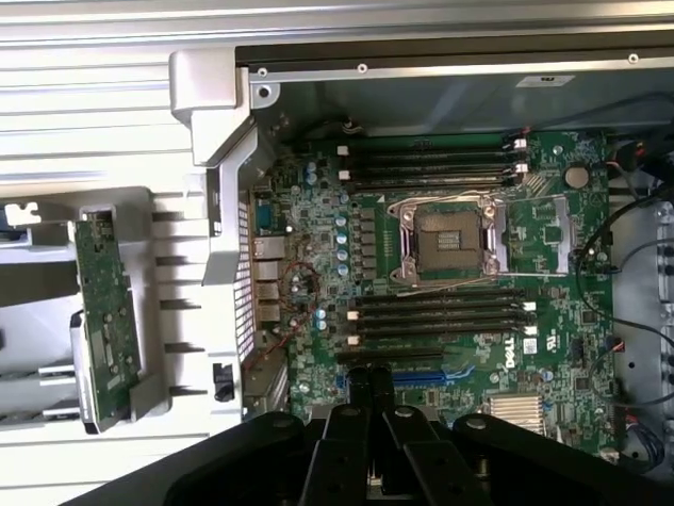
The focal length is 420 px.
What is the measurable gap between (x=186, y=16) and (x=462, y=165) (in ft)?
0.919

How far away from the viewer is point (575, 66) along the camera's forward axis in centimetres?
21.1

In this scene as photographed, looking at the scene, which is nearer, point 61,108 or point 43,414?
point 43,414

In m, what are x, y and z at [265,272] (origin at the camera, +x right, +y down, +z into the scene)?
(-0.056, 0.015, 0.331)

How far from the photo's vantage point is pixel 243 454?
0.087m

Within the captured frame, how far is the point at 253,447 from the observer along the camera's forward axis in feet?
0.293

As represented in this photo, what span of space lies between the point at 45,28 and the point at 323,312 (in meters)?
0.359

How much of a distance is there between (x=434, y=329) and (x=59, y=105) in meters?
0.390

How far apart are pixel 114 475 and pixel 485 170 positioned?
427 mm

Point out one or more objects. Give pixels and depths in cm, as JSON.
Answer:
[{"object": "motherboard", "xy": [315, 242], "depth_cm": 35.9}, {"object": "ram", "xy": [103, 317], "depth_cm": 31.3}]

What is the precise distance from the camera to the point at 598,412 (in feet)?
1.187

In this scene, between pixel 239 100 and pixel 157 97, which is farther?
pixel 157 97

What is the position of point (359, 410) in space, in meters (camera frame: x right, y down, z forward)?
(0.006, 0.042, 0.110)

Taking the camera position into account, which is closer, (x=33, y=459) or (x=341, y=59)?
(x=341, y=59)

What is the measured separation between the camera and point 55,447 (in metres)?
0.375

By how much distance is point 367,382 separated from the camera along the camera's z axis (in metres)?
0.137

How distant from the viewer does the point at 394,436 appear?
0.097m

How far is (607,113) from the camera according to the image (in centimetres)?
31.1
